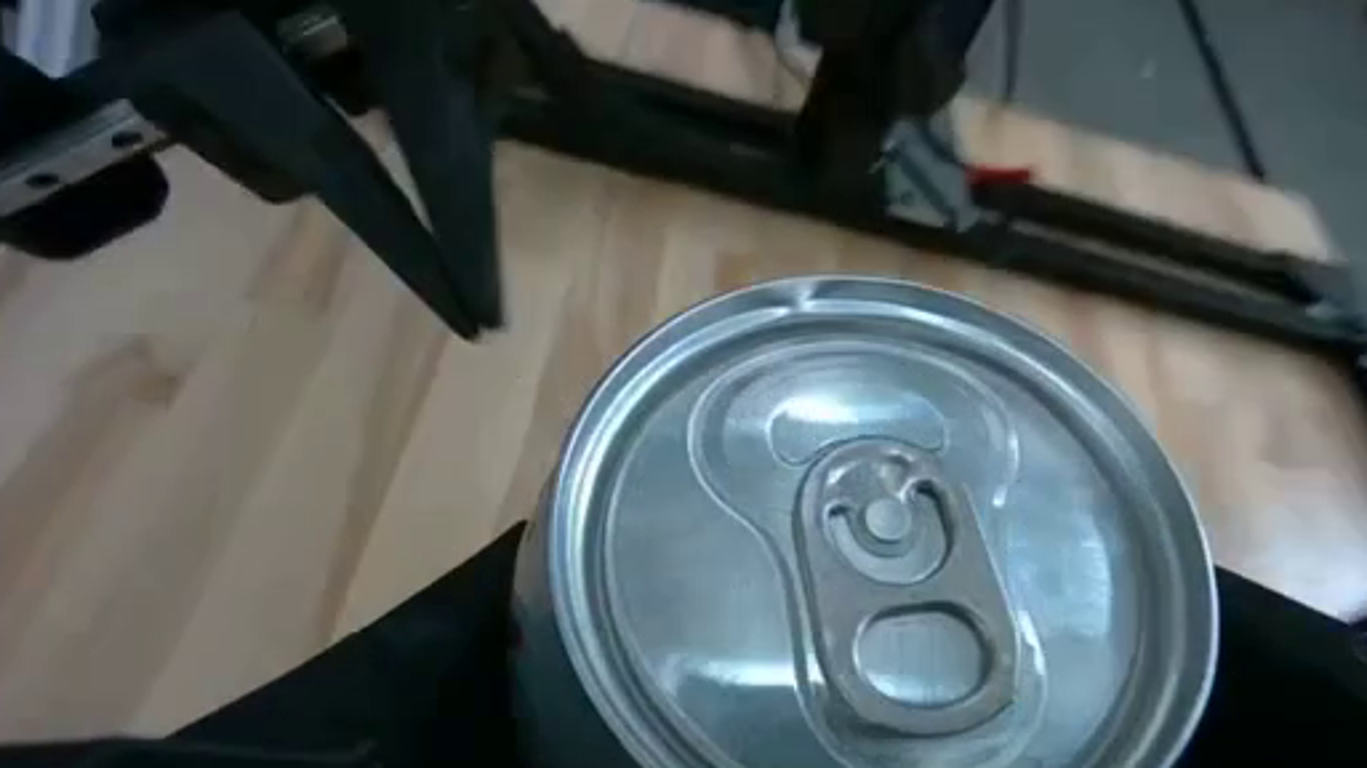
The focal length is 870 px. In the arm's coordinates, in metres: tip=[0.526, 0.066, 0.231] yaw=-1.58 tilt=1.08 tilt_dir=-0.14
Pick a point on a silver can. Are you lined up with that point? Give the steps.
Silver can: at (894, 564)
Spot straight below the gripper: (851, 568)
Error right in the picture ≈ -0.006 m, after correcting for the viewing angle (in raw pixels, the point is right of the landing spot)
Error up in the picture ≈ -0.017 m
Picture right, in the arm's axes = (cos(yaw), sin(yaw)) = (cos(-1.58), sin(-1.58)) = (-0.009, -1.000)
Picture up, in the arm's axes = (-sin(yaw), cos(yaw)) = (1.000, -0.009)
Move = error right × picture right + error up × picture up = -0.006 × (-0.009, -1.000) + (-0.017) × (1.000, -0.009) = (-0.017, 0.006) m
New position = tip + move = (0.526, 0.066) + (-0.017, 0.006) = (0.509, 0.072) m
Distance to move = √((-0.017)² + 0.006²) = 0.018 m
Lined up (within 0.02 m)? 0.018 < 0.02, so yes
